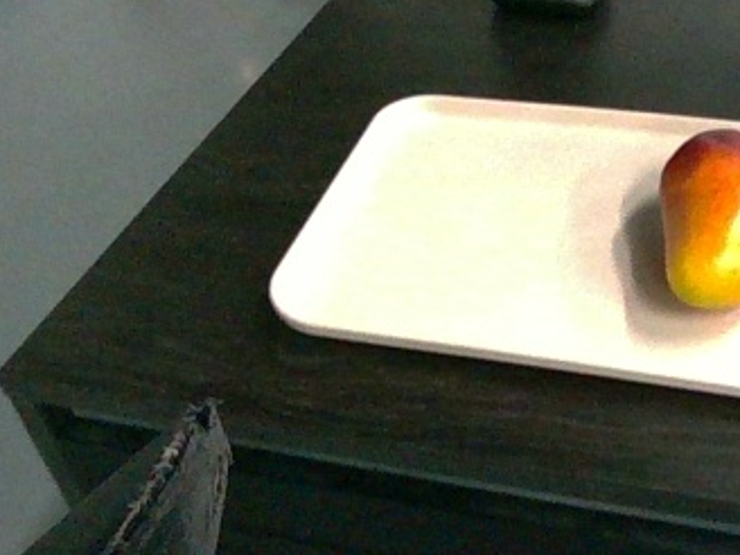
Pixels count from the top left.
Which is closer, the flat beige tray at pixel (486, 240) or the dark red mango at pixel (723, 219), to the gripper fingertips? The dark red mango.
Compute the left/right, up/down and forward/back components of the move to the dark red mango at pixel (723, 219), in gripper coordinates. 9.4 cm right, 14.8 cm down and 28.8 cm forward.
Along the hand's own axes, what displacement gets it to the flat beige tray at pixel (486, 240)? 1.7 cm left, 19.5 cm down and 34.6 cm forward.
